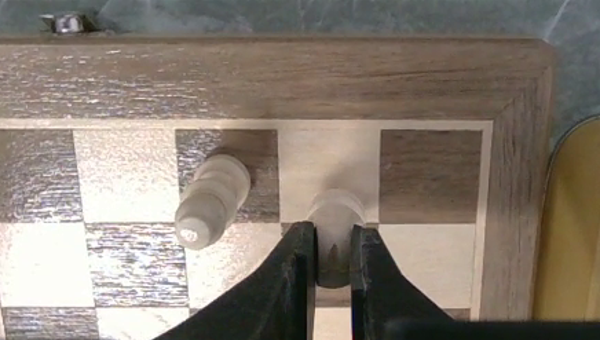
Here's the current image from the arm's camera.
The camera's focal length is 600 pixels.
(1) Give me the depth of the spot at (408,218). Use inches.
Solution: 7.3in.
(2) What's the camera's distance to the yellow tray at (578,193)? Use inches.
Solution: 7.0in.
(3) How much farther away does the spot at (3,281) sit than the spot at (482,123)? Use inches.
Solution: 1.0in.
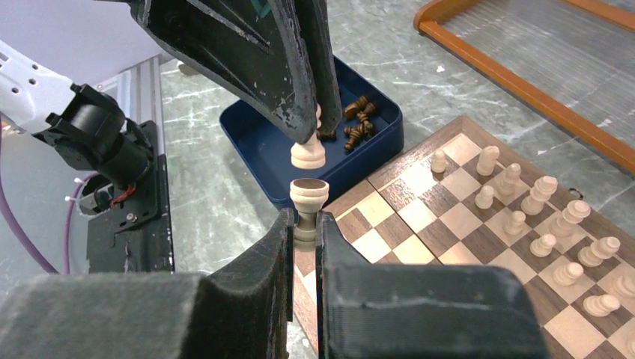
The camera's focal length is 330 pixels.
(4) Give me the depth of the small cream turned chessman at (307,155). Use inches.
Solution: 5.4in.
(5) What's the camera's distance to the spot at (119,235)? Use inches.
Solution: 17.5in.
(6) How much farther away does the spot at (86,265) sit than the spot at (414,193)? Use inches.
Solution: 3.3in.
